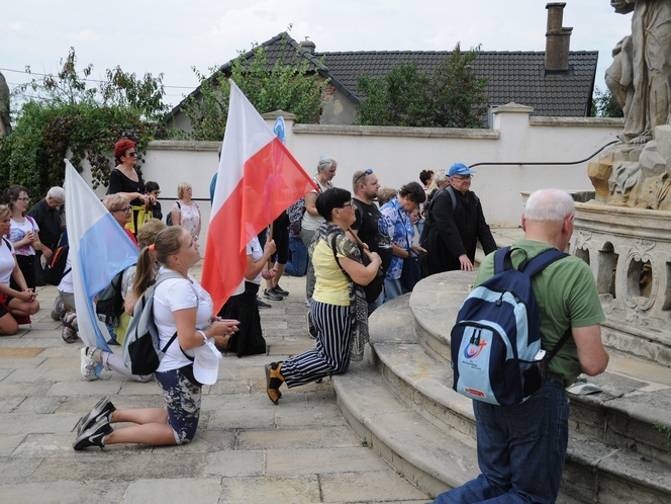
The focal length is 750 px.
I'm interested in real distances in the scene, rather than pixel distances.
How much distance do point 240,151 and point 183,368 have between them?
1.72 meters

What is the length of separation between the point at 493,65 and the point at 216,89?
15053 mm

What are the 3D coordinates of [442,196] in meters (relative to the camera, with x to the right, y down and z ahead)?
(1.19, -0.61, 8.41)

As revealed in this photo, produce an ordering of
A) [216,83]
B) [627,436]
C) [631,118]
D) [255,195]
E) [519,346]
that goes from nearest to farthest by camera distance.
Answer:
[519,346] < [627,436] < [255,195] < [631,118] < [216,83]

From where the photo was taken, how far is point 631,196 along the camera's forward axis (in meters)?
5.98

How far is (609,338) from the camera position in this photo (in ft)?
18.0

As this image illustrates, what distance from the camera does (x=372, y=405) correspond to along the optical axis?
5.44 m

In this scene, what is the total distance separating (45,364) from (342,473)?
3.84 meters

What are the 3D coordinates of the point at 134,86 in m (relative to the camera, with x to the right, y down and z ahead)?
(-6.12, -5.04, 22.89)

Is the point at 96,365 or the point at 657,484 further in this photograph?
the point at 96,365

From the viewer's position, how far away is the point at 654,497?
370cm

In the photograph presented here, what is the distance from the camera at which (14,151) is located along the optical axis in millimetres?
13937

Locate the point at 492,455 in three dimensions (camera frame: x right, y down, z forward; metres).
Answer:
(0.73, 0.95, 3.53)

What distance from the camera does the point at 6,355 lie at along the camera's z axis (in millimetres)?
7633

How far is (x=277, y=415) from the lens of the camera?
228 inches

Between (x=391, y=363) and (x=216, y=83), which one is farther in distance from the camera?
(x=216, y=83)

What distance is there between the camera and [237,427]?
18.1ft

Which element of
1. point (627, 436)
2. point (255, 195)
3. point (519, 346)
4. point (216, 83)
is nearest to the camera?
point (519, 346)

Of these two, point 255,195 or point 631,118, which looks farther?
point 631,118

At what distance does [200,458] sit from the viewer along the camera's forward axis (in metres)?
4.95

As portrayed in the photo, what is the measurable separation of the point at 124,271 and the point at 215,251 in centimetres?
147

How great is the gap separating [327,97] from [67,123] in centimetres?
1377

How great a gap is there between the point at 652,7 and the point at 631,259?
8.26 ft
